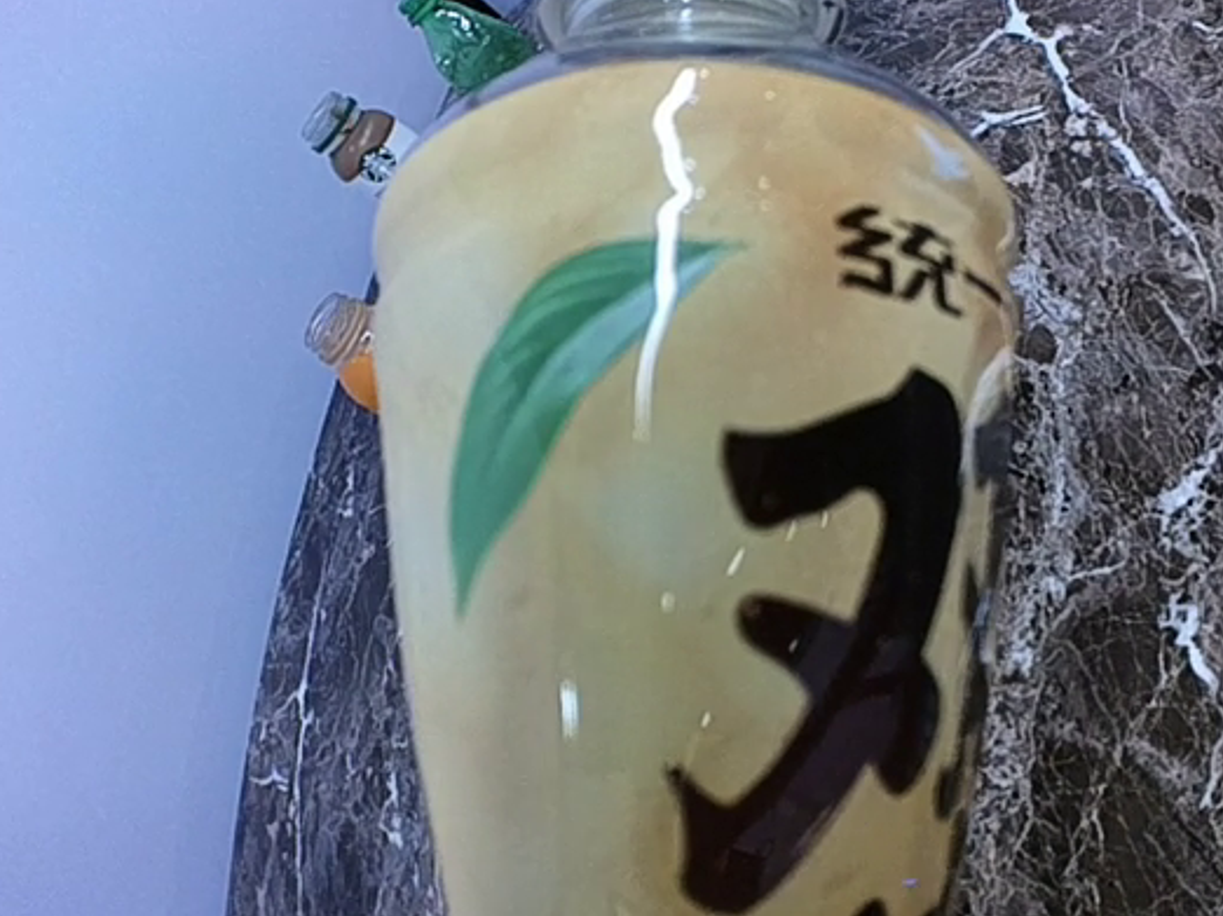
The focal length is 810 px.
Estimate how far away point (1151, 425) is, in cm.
23.6
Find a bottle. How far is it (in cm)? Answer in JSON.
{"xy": [692, 532], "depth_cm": 5.5}
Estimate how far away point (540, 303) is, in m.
0.06
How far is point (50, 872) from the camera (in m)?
0.42
